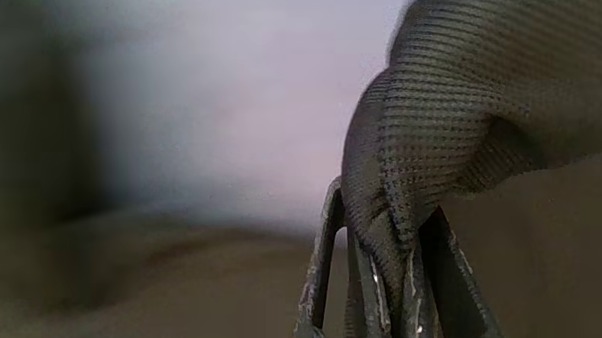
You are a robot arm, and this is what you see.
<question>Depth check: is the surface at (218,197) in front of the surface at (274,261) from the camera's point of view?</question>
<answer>No.</answer>
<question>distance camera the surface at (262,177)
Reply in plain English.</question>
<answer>Maybe 34.5 cm.</answer>
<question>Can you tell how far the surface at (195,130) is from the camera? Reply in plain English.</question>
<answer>That's 36.2 cm.</answer>
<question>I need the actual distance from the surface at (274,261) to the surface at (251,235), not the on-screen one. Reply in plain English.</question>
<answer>Around 2.7 cm, point to point.</answer>
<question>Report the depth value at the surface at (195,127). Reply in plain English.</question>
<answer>Maybe 36.1 cm.</answer>
